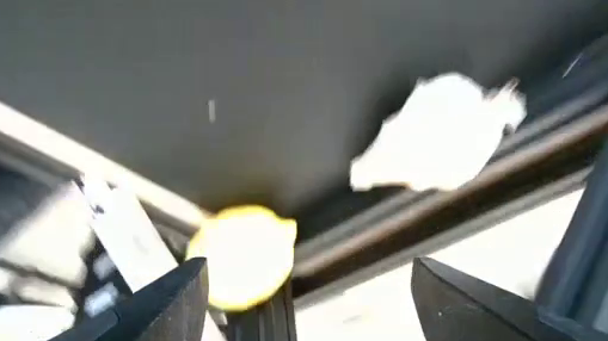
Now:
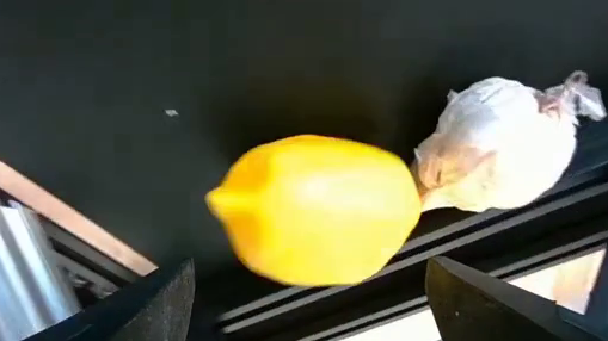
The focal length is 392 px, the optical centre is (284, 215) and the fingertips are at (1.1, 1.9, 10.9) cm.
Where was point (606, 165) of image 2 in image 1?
[593, 93]
